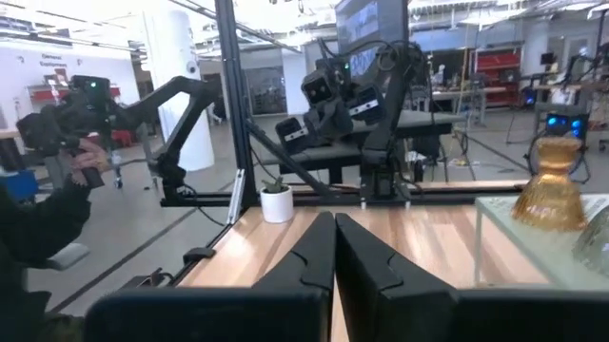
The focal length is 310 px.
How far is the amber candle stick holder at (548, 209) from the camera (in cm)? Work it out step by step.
Physical span ≈ 9.9 cm
Edge pixels: (549, 137), (549, 230)
Apparent span = 230 - 137 = 93 px
Distance from the camera = focal length × physical span / apparent span = 310 × 9.9 / 93 = 33.0 cm
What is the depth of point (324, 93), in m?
0.519
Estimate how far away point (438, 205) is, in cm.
73.5
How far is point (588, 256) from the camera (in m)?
0.265
